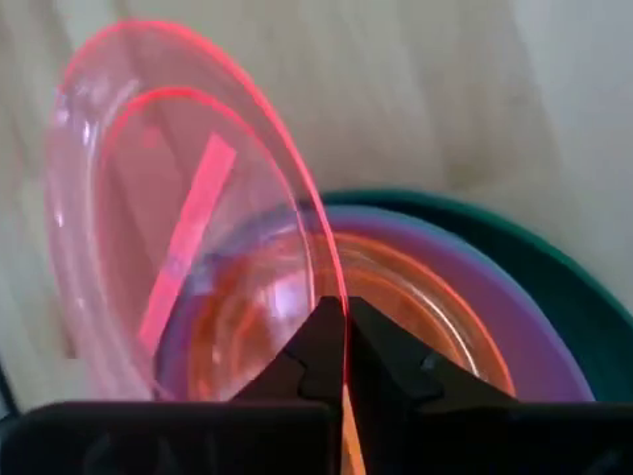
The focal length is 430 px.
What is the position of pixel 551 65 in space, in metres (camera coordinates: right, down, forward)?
(0.100, -0.073, 0.183)

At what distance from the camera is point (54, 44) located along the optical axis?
26.1 centimetres

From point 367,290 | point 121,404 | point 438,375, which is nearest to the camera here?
point 121,404

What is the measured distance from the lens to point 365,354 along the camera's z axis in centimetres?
8.0

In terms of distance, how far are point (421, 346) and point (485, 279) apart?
94 mm

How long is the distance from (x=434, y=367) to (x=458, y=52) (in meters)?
0.168

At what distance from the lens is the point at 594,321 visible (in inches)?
7.03

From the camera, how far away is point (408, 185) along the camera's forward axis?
8.28 inches

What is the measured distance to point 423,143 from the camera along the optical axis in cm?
20.5

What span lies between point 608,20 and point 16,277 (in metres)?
0.393

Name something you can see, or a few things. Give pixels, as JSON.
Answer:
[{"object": "small orange plate", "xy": [409, 317]}, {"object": "translucent pink plate", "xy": [185, 198]}]

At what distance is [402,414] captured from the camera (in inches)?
2.42

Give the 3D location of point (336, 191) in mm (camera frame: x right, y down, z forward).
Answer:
(10, -24, 221)

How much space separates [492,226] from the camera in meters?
0.194

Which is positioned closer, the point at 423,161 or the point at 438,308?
the point at 438,308

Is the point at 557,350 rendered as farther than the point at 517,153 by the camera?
No

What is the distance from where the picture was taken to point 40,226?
0.296m
